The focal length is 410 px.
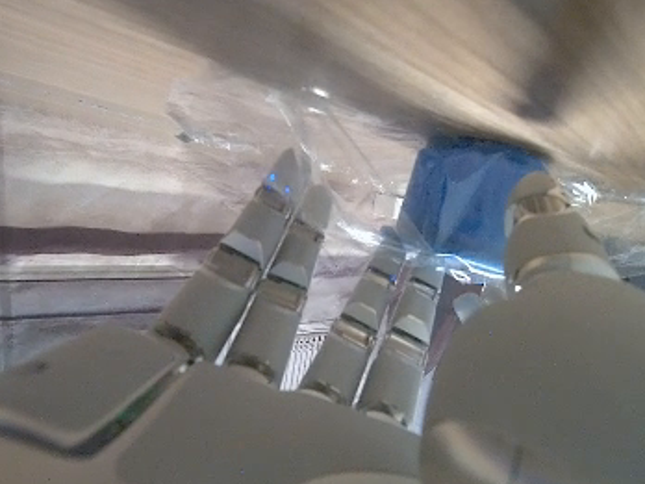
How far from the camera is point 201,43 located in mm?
134

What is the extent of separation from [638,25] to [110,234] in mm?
685

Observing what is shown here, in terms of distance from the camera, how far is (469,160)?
152 mm

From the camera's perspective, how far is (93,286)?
0.63 m

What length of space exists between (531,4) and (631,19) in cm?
1.6

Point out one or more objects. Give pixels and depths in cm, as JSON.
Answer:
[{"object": "wrapped bowl", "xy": [469, 195], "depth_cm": 14.8}]

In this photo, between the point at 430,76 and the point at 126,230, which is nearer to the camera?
the point at 430,76

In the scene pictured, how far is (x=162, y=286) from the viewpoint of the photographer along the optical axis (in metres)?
0.68

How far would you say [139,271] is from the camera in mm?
665

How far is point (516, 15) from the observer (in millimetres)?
74

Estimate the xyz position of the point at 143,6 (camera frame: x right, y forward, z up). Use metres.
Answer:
(-0.044, 0.113, 0.054)

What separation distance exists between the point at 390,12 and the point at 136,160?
0.65 meters

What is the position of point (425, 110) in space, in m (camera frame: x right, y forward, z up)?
(0.037, 0.150, 0.042)

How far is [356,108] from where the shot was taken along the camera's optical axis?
0.537ft

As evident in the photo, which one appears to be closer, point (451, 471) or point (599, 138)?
point (451, 471)

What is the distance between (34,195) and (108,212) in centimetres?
9.0

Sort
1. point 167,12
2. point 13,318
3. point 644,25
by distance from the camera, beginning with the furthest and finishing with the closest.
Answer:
point 13,318 → point 167,12 → point 644,25

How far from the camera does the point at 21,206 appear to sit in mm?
585
